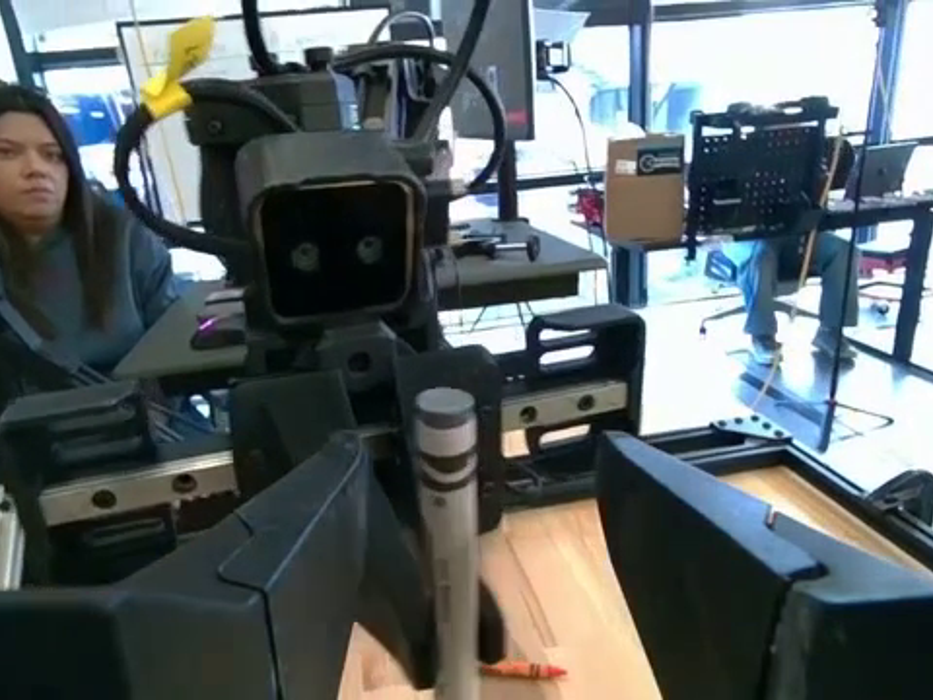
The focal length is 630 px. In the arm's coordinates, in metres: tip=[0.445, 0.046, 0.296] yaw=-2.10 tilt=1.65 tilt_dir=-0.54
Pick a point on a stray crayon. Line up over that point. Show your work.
Stray crayon: at (525, 671)
Where the gripper would land: (505, 634)
Offset right in the picture ≈ 0.029 m
Offset up in the picture ≈ 0.257 m (measured parallel to the ground, though from here the point appears below the landing spot)
Picture right, in the arm's axes = (cos(yaw), sin(yaw)) = (cos(-2.10), sin(-2.10)) = (-0.505, -0.863)
Picture up, in the arm's axes = (-sin(yaw), cos(yaw)) = (0.863, -0.505)
Move = offset right × picture right + offset up × picture up = 0.029 × (-0.505, -0.863) + 0.257 × (0.863, -0.505) = (0.207, -0.155) m
New position = tip + move = (0.445, 0.046) + (0.207, -0.155) = (0.652, -0.109) m
Length of the move = √(0.207² + (-0.155)²) = 0.259 m
Lined up before moving (within 0.02 m)? 0.259 ≥ 0.02, so no
